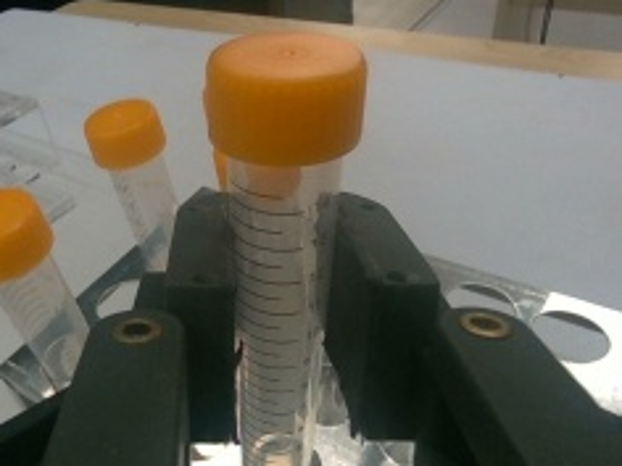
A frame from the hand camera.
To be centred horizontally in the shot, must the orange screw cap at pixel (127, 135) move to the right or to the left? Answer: right
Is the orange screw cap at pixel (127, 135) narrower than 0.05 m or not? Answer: yes
